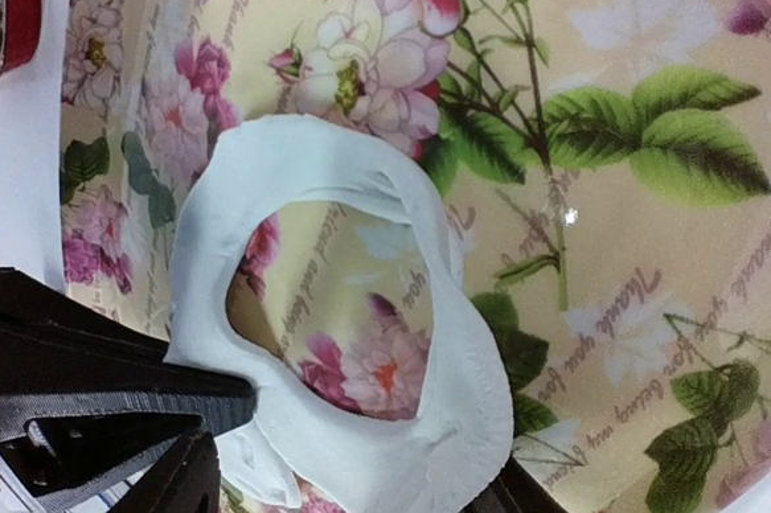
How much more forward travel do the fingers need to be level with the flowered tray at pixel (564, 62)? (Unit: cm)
approx. 0.8 cm
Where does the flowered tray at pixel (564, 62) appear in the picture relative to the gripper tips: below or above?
above
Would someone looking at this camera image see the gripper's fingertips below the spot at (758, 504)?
no
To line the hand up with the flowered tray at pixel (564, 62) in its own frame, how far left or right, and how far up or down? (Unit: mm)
right by 34 mm / up by 81 mm
